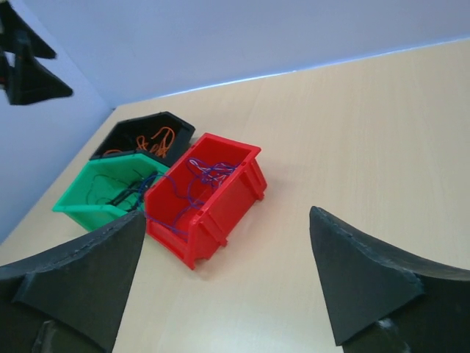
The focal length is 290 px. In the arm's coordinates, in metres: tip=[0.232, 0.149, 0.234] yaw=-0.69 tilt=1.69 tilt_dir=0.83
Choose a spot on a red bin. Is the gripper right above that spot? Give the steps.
Red bin: at (192, 232)
Where the gripper would land: (314, 347)
Offset right in the image ≈ -0.112 m
Offset up in the image ≈ 0.123 m
Image right, in the arm's axes = (cos(yaw), sin(yaw)) = (cos(-0.69), sin(-0.69)) = (0.771, -0.637)
Image up, in the arm's axes = (-sin(yaw), cos(yaw)) = (0.637, 0.771)
Move = offset right * image right + offset up * image up = -0.112 * (0.771, -0.637) + 0.123 * (0.637, 0.771) = (-0.008, 0.166) m
Goal = tip + move = (0.232, 0.149) + (-0.008, 0.166) = (0.224, 0.315) m
Length of the move = sqrt((-0.008)^2 + 0.166^2) = 0.166 m
Lined up (within 0.02 m)? 0.166 >= 0.02, so no
